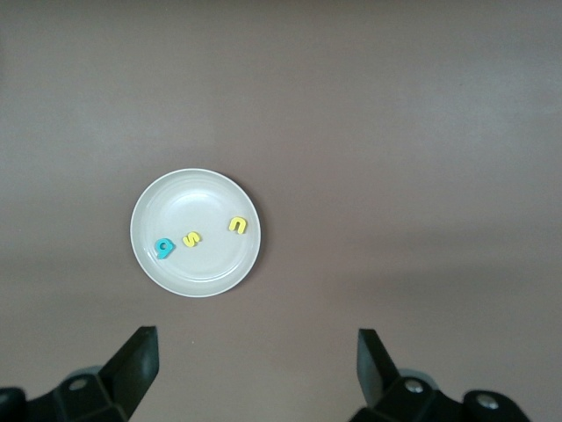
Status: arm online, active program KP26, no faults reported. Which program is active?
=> Program KP26
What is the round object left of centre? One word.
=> Plate
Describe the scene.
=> A round white plate sits on a plain greyish-brown surface, holding one blue and two yellow letter-shaped pieces. Two black gripper fingers reach in from the bottom corners. The rest of the surface is empty.
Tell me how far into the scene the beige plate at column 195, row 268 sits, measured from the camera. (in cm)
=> 54 cm
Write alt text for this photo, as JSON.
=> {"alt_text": "A white plate holding three small colourful letter-shaped pieces on a plain surface, with two black gripper fingers at the bottom edge."}
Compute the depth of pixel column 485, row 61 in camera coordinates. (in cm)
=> 50 cm
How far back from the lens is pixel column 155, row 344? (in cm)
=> 15 cm
